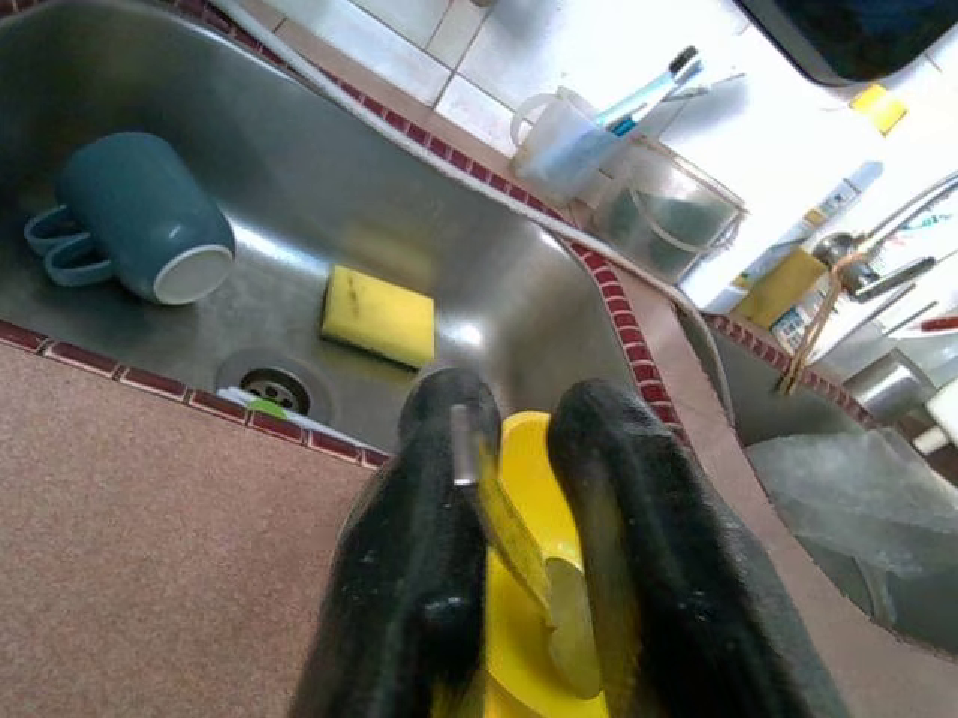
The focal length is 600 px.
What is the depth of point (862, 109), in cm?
50.3
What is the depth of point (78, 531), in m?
0.146
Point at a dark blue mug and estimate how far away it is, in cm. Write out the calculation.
Position in the image: (144, 216)
Endpoints: (60, 283), (195, 182)
Size in the image = sqrt((195 - 60)^2 + (283 - 182)^2) = 169 px
Real size: about 10.5 cm
Distance from the camera = focal length * real size / size in the image = 600 * 10.5 / 169 = 37.3 cm
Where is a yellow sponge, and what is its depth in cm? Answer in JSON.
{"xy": [377, 316], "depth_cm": 50.7}
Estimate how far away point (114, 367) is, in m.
0.182
